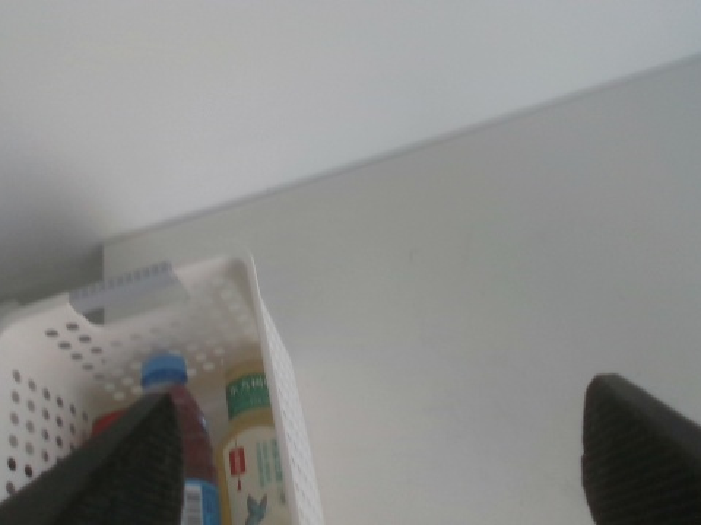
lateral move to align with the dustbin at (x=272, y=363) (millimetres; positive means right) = -61
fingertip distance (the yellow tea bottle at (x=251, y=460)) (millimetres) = 348
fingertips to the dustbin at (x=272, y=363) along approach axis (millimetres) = 249
